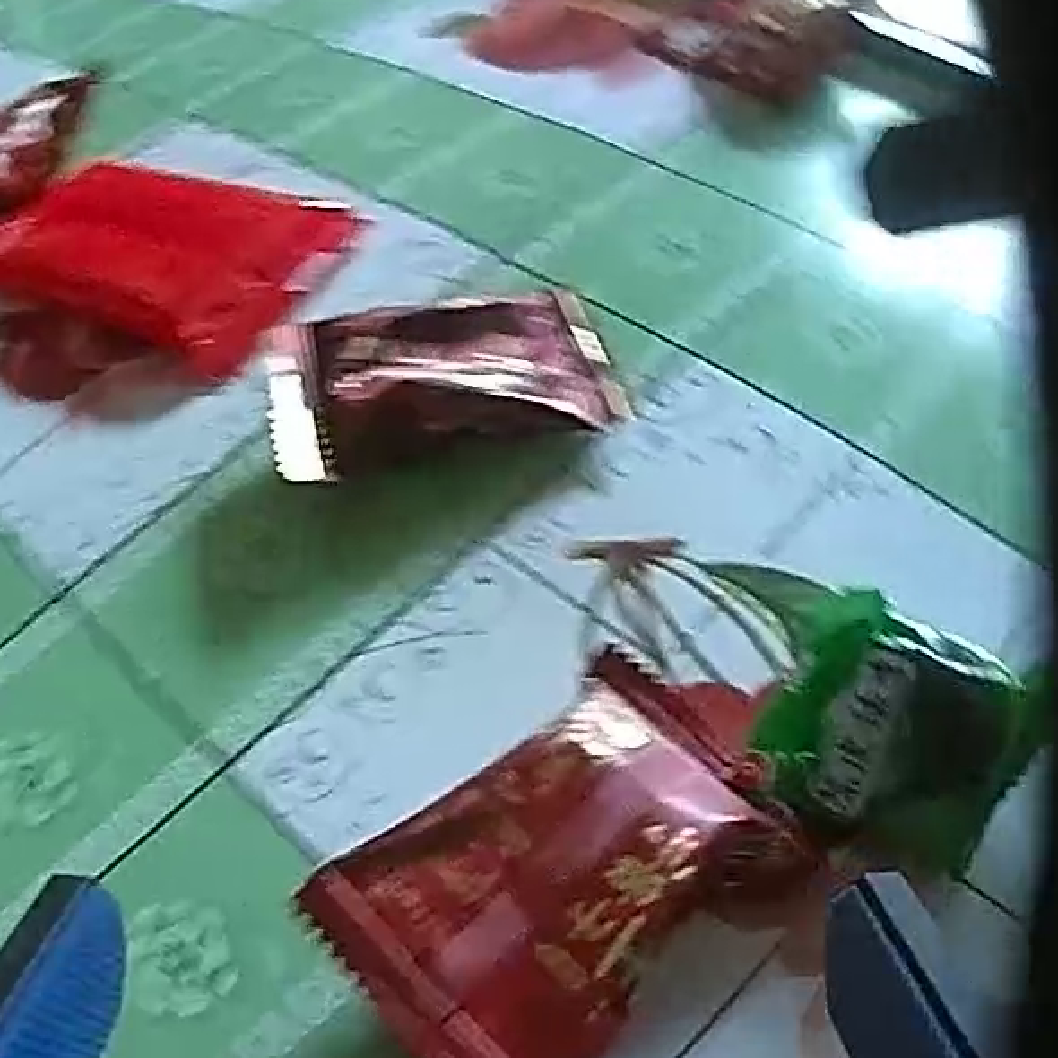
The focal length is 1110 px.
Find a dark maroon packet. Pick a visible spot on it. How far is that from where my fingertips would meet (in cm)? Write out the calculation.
Where the fingertips would meet: pixel (467, 895), depth ≈ 13.1 cm
Dark maroon packet: pixel (386, 382), depth ≈ 22.0 cm
Forward = object depth − fingertip depth = 22.0 − 13.1 = 8.9 cm
Right of the fingertips ≈ -1.7 cm
Down from the fingertips ≈ -8.0 cm
Total distance = √(forward² + right² + down²) = √(8.9² + (-1.7)² + (-8.0)²) = 12.1 cm
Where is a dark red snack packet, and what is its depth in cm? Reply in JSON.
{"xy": [17, 147], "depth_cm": 29.3}
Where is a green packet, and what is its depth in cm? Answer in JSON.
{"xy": [893, 730], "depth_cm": 16.7}
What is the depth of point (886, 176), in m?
0.15
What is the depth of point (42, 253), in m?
0.28
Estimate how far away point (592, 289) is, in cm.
25.9
